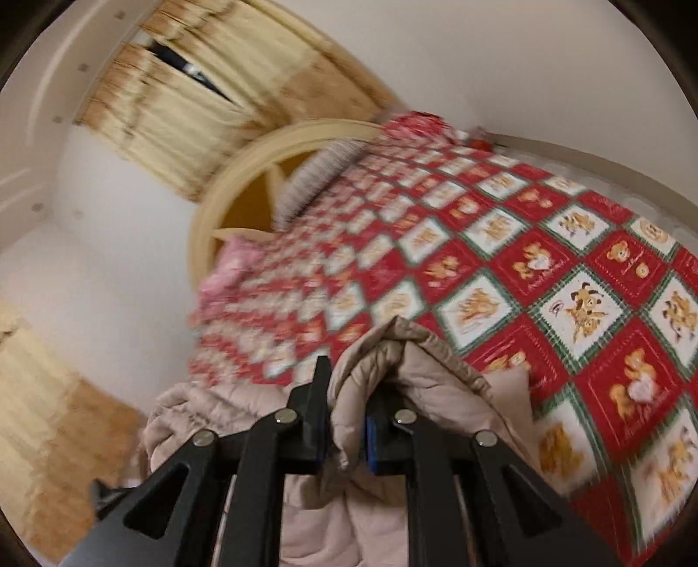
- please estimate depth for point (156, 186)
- Looks like 145.6 centimeters.
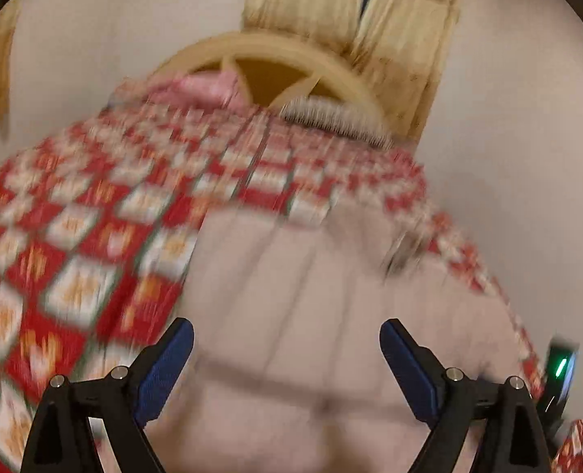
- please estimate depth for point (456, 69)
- Looks like 124.1 centimeters.
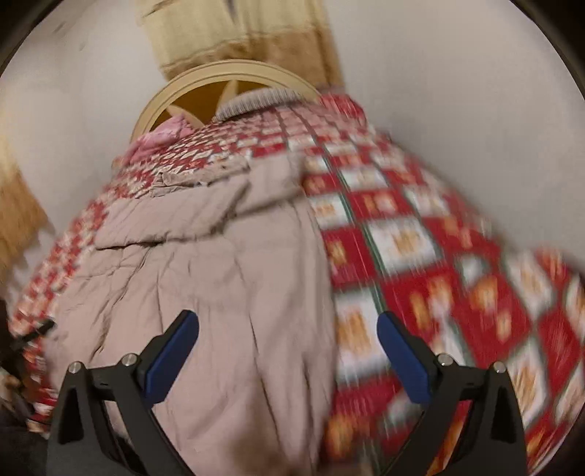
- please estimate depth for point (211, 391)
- Looks like 12.8 centimeters.
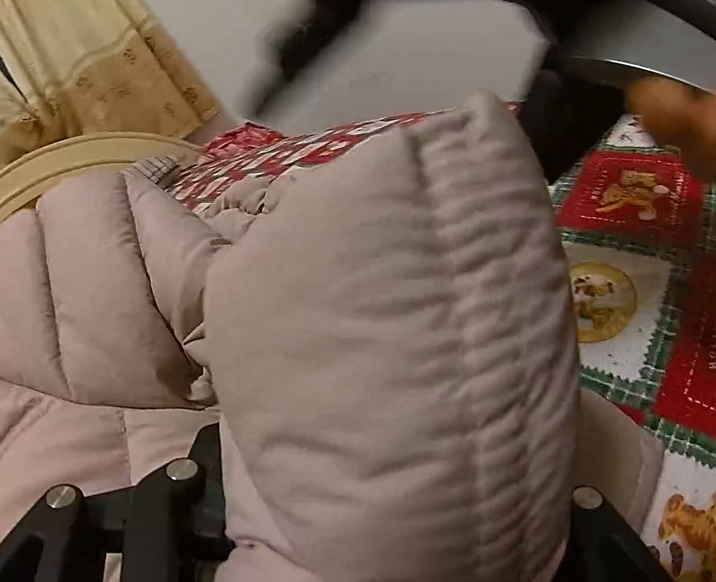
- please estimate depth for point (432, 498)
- Looks like 5.1 centimeters.
